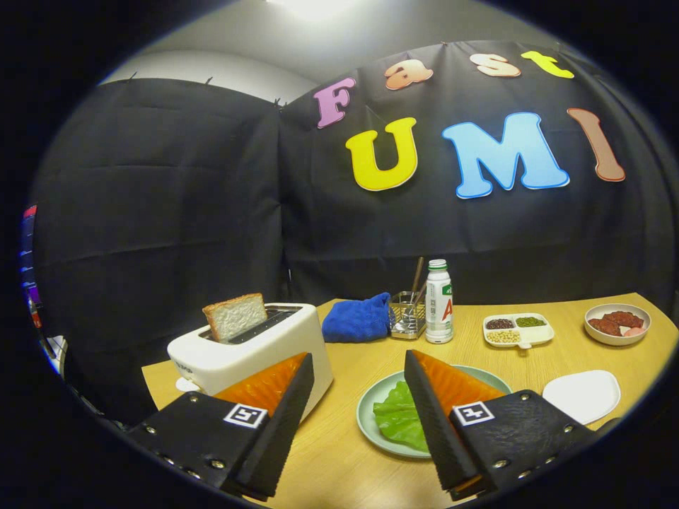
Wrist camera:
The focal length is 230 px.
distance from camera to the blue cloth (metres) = 0.55
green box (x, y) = No green box in this image.
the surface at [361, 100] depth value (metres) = 0.82
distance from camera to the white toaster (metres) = 0.20
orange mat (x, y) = Orange mat not found.
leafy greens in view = Yes.
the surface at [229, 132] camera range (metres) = 0.92
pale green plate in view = Yes.
